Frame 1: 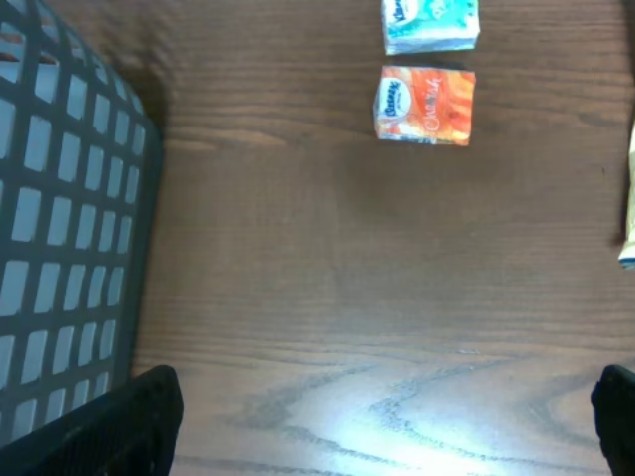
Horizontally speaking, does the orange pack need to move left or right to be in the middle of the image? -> left
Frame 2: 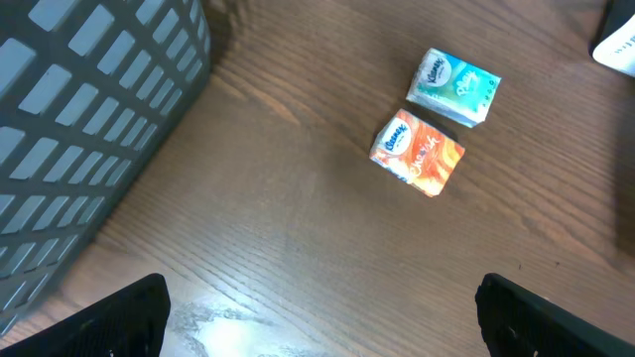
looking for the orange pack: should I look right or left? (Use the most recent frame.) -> right
